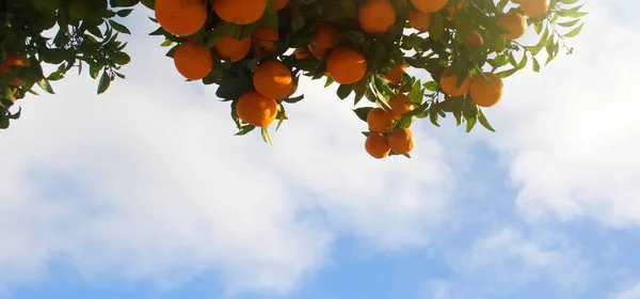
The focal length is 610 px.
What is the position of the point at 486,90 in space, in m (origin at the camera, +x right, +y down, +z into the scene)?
(0.65, -0.23, 2.39)

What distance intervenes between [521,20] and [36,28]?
6.61 feet

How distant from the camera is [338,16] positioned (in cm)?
230

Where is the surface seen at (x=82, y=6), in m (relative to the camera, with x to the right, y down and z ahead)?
(-0.85, -0.51, 2.18)

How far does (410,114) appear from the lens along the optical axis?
104 inches

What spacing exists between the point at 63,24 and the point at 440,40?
4.86ft

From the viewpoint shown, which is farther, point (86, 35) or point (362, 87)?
point (86, 35)

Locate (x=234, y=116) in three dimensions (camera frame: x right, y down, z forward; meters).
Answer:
(-0.36, -0.14, 2.54)

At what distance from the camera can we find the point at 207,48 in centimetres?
219

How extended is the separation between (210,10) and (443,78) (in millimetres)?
964

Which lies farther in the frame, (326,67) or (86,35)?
(86,35)

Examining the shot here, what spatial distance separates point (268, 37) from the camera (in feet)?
7.35

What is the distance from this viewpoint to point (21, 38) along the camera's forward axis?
258 cm

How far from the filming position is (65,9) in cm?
226

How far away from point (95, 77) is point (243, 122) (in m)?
1.15

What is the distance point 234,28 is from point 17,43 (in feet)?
3.70

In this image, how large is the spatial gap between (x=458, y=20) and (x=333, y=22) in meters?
0.48

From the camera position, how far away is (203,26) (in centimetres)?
217

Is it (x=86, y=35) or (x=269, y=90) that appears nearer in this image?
(x=269, y=90)

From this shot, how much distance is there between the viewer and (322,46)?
92.4 inches

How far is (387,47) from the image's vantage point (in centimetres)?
244
